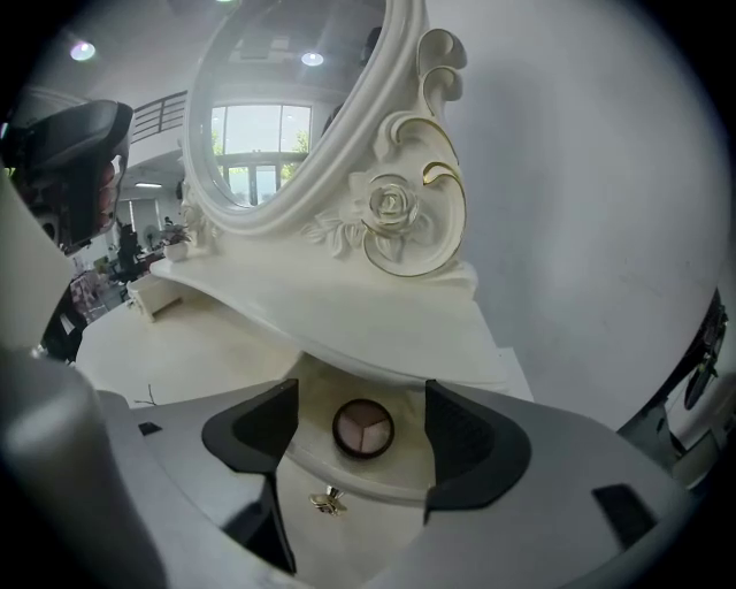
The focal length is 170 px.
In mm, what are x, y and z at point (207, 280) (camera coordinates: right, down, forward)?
(-256, -27, 223)

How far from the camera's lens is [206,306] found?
0.979 feet

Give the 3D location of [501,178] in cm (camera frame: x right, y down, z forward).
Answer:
(19.7, -17.3, 18.8)

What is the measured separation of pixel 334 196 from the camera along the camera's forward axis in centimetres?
18.6

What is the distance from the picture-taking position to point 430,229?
165 millimetres

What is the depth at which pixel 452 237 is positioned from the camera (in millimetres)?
165

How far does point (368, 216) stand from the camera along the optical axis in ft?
0.576

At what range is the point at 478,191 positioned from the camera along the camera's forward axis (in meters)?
0.196

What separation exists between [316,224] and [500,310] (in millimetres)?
316

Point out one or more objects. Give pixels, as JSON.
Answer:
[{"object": "drawer", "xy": [366, 532]}]

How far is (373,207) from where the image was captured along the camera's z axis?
168mm

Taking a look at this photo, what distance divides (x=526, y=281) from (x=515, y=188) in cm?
15.2

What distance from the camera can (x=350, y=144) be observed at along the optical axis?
0.494 ft

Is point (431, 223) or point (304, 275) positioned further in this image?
point (304, 275)

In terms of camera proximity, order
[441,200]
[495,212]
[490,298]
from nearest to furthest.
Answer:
[441,200] → [495,212] → [490,298]

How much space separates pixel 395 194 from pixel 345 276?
0.417ft

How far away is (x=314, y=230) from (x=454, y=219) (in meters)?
0.173

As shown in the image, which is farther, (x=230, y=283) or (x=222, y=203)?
(x=222, y=203)
